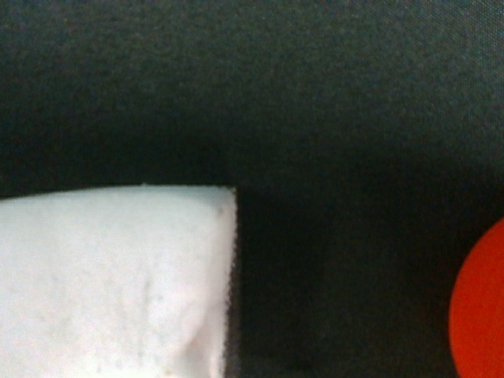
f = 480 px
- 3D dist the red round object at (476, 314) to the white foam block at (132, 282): 68 mm
